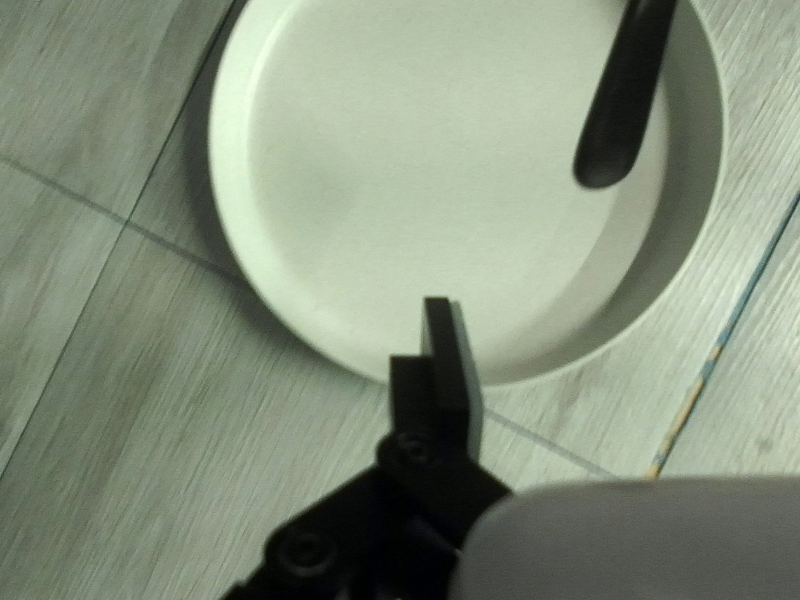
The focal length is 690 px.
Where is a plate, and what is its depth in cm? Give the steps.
Position in the image: (403, 95)
Edges: (213, 185), (715, 185)
Span in the image = 715 - 213 = 502 px
True span ~ 24.3 cm
Depth = focal length * true span / span in the image = 690 * 24.3 / 502 = 33.4 cm
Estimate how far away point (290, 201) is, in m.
0.358
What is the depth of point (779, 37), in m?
0.341
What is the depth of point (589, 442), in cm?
35.3
